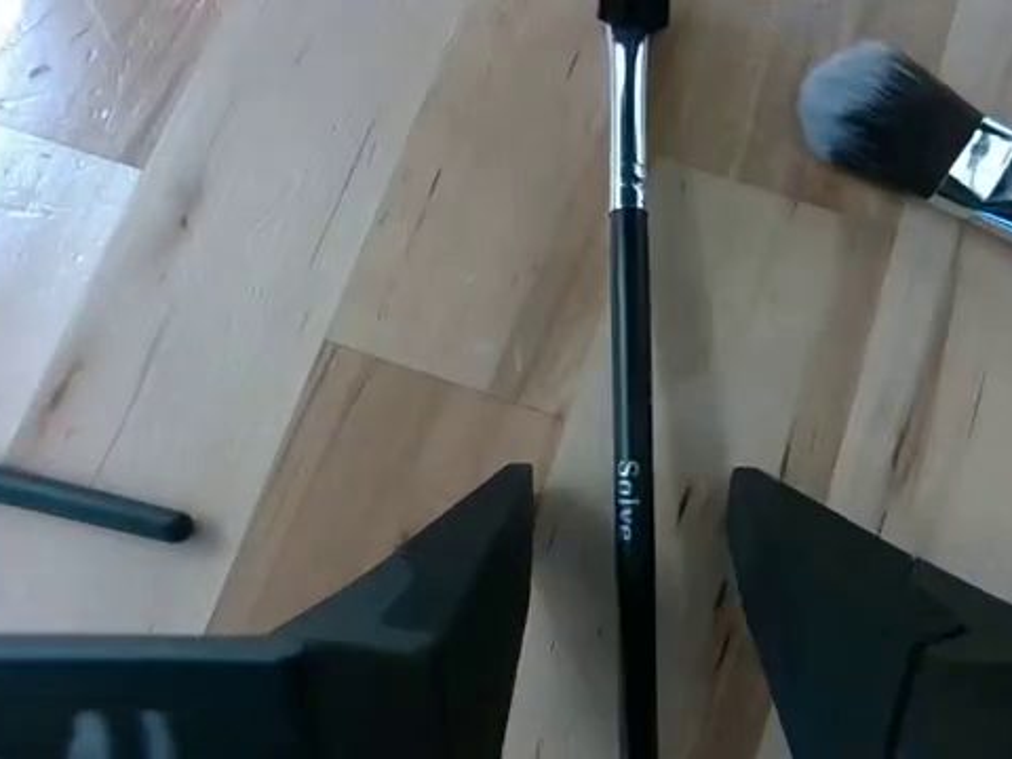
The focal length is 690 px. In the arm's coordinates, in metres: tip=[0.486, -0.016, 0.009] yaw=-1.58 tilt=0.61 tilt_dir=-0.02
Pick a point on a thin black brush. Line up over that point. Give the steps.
Thin black brush: at (631, 317)
Spot straight below the gripper: (645, 505)
Offset right in the picture ≈ -0.002 m
Offset up in the picture ≈ 0.028 m
Picture right, in the arm's axes = (cos(yaw), sin(yaw)) = (cos(-1.58), sin(-1.58)) = (-0.009, -1.000)
Picture up, in the arm's axes = (-sin(yaw), cos(yaw)) = (1.000, -0.009)
Move = offset right × picture right + offset up × picture up = -0.002 × (-0.009, -1.000) + 0.028 × (1.000, -0.009) = (0.028, 0.002) m
New position = tip + move = (0.486, -0.016) + (0.028, 0.002) = (0.514, -0.014) m
Distance to move = √(0.028² + 0.002²) = 0.028 m
Lined up before moving (within 0.02 m)? 0.028 ≥ 0.02, so no
